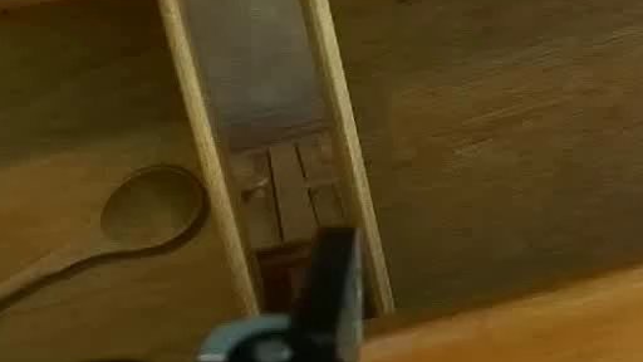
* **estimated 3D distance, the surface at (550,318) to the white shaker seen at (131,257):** not found
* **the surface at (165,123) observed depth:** 0.66m
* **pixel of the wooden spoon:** (153,209)
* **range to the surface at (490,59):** 0.68m
